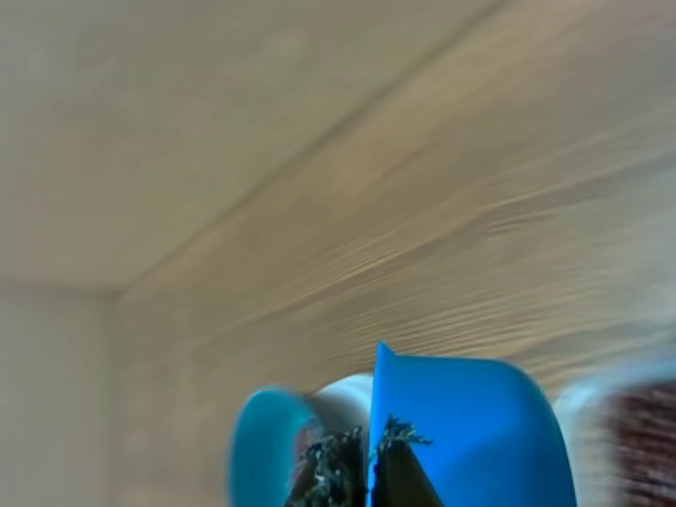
**Does the surface at column 597, row 446 sit beyond the 6 inches mark from the camera?**
Yes.

**Please compute the straight-line distance between the surface at column 9, row 68 and the surface at column 330, row 232.**
~12.0 inches.

**How far apart are the surface at column 196, row 294 and the surface at column 592, row 0 in real space, point to point?**
~25.2 inches.

**Using depth, how far is the surface at column 597, row 446 from the surface at column 335, row 348?**
~11.5 inches.

